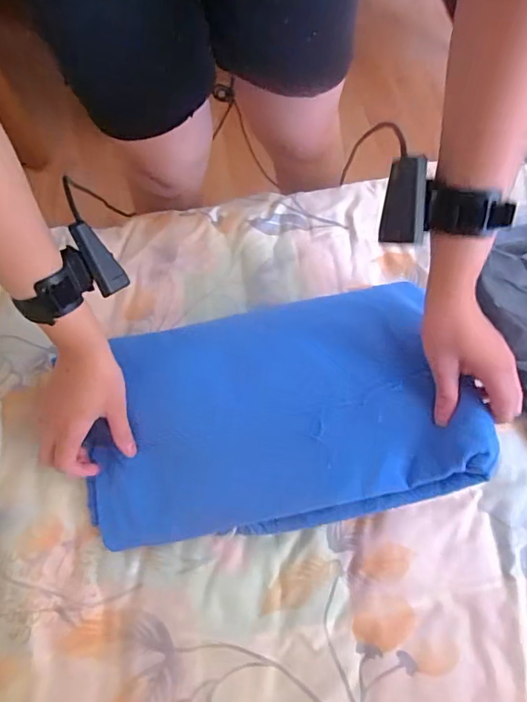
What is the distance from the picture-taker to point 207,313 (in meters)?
0.614

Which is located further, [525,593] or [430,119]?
[430,119]

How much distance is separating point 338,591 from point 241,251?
16.40 inches

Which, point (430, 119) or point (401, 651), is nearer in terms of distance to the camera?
point (401, 651)

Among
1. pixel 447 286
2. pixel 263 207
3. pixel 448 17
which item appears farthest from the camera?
pixel 448 17

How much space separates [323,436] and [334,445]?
0.042ft

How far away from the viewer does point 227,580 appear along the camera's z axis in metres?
0.503

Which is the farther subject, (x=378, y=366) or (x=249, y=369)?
(x=249, y=369)

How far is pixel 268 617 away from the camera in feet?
1.629

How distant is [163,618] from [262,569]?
107 millimetres

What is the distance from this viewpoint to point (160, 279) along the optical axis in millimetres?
637

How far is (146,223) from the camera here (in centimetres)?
67.6

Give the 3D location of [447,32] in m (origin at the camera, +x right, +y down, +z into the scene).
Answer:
(0.494, -0.858, 1.330)

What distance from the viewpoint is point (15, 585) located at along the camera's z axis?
497mm

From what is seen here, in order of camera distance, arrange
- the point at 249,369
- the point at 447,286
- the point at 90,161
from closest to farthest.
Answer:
1. the point at 447,286
2. the point at 249,369
3. the point at 90,161

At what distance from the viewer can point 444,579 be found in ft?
1.646

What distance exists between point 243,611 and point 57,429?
0.259m

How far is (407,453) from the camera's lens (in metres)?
0.440

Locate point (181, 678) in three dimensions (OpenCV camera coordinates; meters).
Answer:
(-0.079, 0.317, 0.478)

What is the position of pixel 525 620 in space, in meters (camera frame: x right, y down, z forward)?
(0.260, 0.269, 0.492)

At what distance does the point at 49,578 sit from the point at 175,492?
6.34 inches

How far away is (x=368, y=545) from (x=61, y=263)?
40.2 cm

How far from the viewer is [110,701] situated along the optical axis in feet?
1.568
